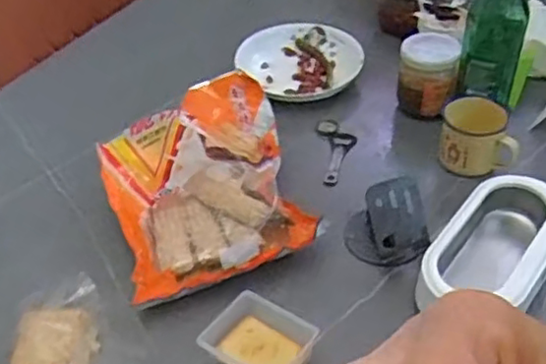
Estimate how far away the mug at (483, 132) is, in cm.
78.0
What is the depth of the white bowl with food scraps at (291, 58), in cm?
94.0
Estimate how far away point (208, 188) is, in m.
0.692
